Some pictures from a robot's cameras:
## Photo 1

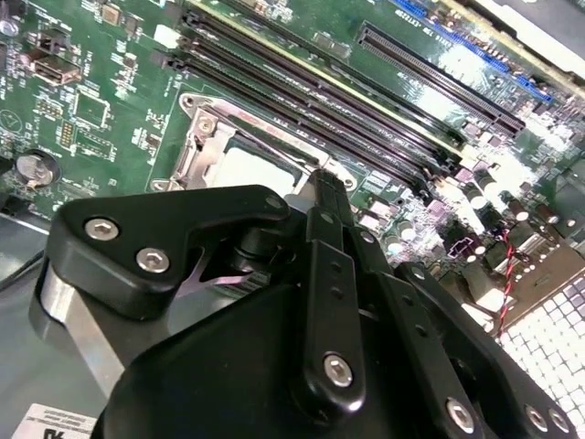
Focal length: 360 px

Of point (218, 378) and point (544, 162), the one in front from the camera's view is point (218, 378).
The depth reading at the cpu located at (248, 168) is nineteen centimetres.
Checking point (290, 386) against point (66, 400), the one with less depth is point (290, 386).
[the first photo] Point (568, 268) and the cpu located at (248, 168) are seventeen centimetres apart.
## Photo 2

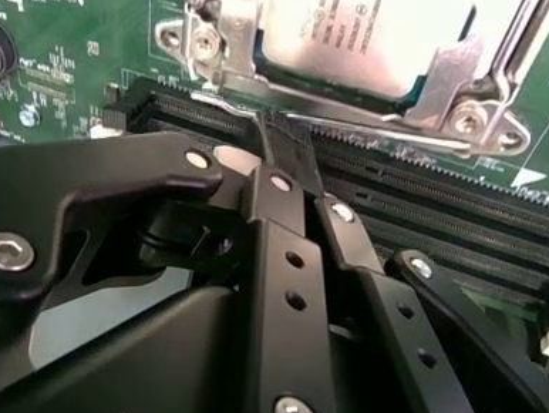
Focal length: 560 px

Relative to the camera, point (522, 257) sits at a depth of seventeen centimetres.
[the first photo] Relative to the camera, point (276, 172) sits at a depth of nineteen centimetres.
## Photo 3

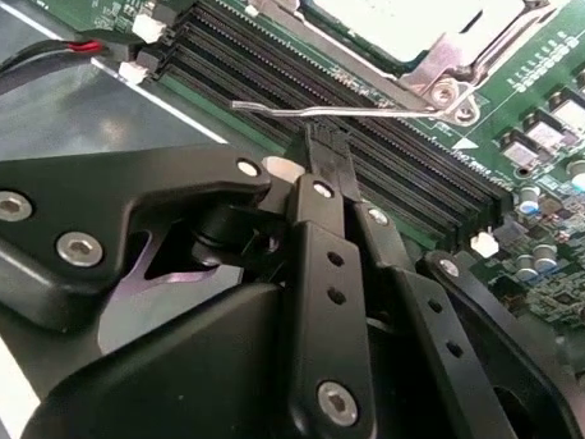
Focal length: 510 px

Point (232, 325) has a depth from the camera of eight centimetres.
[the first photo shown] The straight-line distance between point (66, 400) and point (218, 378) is sixteen centimetres.
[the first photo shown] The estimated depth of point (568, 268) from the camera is nineteen centimetres.
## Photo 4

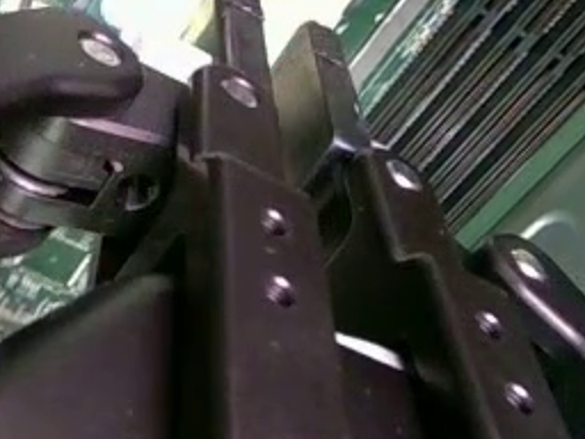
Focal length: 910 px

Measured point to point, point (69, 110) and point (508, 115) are thirteen centimetres apart.
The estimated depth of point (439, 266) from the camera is eleven centimetres.
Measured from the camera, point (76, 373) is seven centimetres away.
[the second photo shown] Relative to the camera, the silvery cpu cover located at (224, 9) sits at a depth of fourteen centimetres.
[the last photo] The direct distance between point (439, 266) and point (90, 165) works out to four centimetres.
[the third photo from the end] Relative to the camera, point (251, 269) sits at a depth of nine centimetres.
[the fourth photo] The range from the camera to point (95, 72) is eleven centimetres.
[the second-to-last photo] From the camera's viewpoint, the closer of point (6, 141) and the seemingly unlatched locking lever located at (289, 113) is point (6, 141).
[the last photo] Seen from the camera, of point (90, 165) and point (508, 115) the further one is point (508, 115).
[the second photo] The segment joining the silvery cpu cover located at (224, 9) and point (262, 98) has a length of three centimetres.
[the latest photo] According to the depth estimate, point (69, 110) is ten centimetres from the camera.
